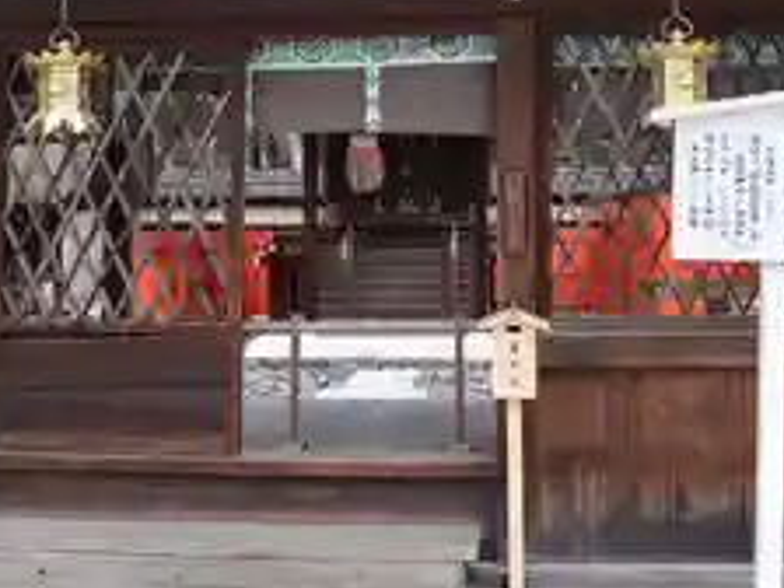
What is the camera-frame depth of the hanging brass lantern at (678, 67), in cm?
487.5
